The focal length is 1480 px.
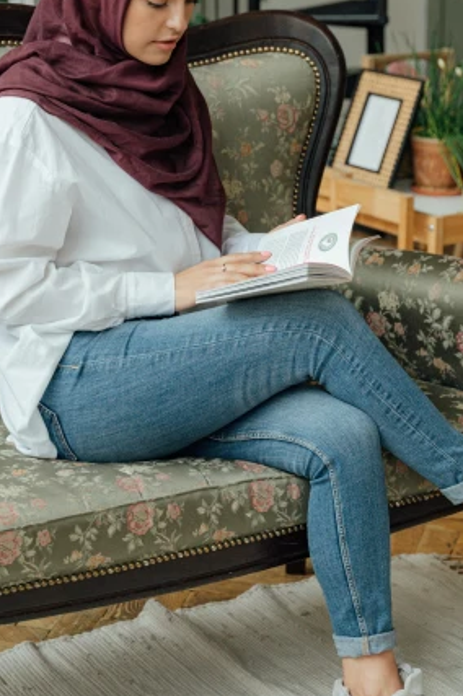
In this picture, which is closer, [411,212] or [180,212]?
[180,212]

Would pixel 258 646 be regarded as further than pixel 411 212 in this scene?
No

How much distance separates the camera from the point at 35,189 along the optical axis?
211 cm

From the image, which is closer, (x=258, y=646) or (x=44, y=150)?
(x=44, y=150)

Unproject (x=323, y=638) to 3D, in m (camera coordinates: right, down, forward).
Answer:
(0.16, 0.50, 2.59)

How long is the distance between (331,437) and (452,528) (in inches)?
40.5

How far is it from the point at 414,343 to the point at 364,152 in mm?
1237

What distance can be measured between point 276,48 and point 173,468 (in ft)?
3.04

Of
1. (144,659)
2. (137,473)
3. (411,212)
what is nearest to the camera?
(137,473)

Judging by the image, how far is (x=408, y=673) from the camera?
217cm

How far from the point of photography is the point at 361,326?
2176 millimetres

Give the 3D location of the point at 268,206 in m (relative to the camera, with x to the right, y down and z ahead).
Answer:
(0.07, -0.26, 2.67)

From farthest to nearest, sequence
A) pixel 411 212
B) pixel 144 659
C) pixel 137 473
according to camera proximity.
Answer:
pixel 411 212 > pixel 144 659 > pixel 137 473

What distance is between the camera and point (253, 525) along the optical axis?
213 centimetres

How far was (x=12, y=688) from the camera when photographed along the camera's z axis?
2.43 m

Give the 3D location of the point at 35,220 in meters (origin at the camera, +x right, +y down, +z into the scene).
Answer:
(-0.28, -0.18, 2.10)

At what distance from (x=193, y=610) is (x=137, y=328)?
728mm

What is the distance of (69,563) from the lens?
2004 mm

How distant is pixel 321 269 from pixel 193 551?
44cm

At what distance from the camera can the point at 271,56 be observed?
2692 mm

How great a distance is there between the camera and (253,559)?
2.18 metres

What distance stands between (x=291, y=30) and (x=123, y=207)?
644mm

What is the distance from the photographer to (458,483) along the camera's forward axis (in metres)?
2.23
